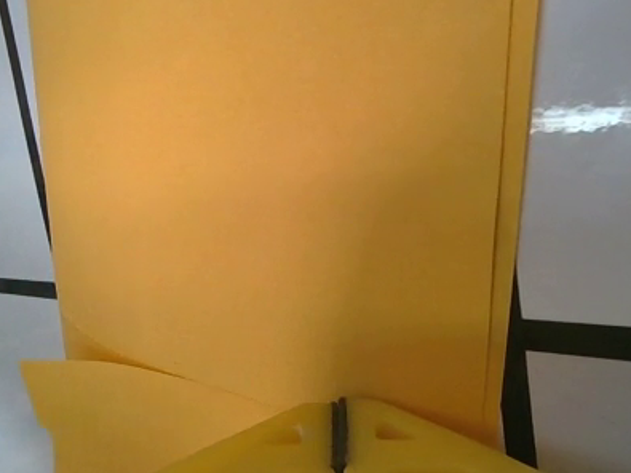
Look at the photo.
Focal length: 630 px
the spot at pixel x=532, y=459/the spot at pixel x=272, y=369 closer to camera	the spot at pixel x=532, y=459
Euclidean the spot at pixel x=74, y=352–the spot at pixel x=208, y=90	7 cm
the spot at pixel x=524, y=195 depth estimate	7 cm
